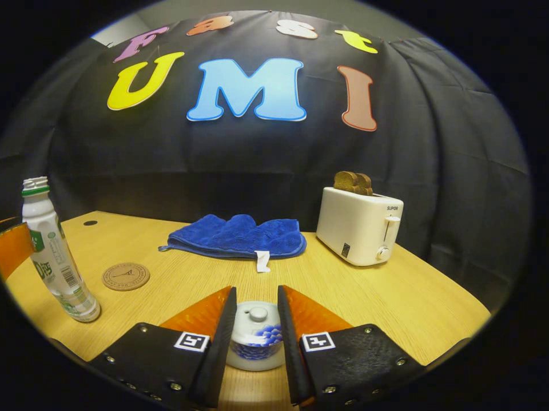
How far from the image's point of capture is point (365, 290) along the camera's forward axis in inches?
8.42

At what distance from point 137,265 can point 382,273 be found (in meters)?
0.407

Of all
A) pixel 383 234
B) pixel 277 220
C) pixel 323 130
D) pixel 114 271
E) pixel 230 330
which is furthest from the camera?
pixel 323 130

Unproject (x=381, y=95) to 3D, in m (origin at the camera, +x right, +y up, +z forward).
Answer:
(0.407, 0.454, 0.467)

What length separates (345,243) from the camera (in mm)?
316

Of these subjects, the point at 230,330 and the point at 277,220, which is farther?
the point at 277,220

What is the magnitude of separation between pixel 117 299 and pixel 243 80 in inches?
24.40

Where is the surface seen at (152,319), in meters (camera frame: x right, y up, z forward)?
(-0.120, -0.134, 0.120)

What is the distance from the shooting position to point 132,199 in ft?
1.490

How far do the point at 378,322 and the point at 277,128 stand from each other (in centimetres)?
50.2

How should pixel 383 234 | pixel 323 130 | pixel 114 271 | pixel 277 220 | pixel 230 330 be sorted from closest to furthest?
pixel 230 330 → pixel 114 271 → pixel 383 234 → pixel 277 220 → pixel 323 130

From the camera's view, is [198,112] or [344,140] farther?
[344,140]

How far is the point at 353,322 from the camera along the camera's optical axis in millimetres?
150

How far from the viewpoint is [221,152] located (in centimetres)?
44.6

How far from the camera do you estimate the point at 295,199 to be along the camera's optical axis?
1.622 ft

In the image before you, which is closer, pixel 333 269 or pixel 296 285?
pixel 296 285

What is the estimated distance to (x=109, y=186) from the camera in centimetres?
42.9

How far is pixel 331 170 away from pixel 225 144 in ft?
0.984

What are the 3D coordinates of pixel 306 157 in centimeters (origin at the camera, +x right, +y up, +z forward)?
(8.7, 14.7, 47.3)

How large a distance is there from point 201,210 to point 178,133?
0.859ft

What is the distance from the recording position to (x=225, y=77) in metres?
0.400

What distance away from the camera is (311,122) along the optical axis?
45.5 centimetres

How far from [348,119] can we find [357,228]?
0.393 meters
